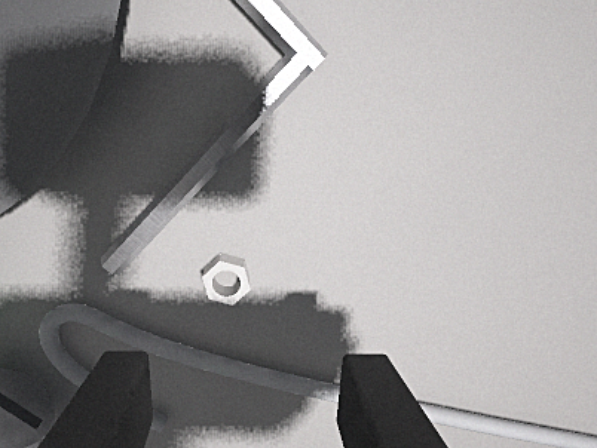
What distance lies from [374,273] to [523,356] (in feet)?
0.196

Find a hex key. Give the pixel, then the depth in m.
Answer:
[241,119], 0.105 m

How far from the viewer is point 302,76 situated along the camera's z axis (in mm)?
105

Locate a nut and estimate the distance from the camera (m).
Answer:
[226,291], 0.122 m

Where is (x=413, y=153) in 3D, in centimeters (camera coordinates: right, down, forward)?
(3.1, -2.0, 11.9)

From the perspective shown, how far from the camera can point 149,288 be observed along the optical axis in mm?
123

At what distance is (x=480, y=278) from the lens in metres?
0.133

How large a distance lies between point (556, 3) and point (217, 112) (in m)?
0.089

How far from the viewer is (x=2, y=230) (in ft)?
0.368

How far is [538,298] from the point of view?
0.138 meters

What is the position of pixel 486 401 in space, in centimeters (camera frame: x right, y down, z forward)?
(6.4, 6.1, 14.8)

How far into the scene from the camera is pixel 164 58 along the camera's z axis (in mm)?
105

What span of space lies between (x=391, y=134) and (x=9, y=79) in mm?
99

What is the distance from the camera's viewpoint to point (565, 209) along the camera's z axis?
129mm

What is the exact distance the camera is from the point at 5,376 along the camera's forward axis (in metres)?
0.118
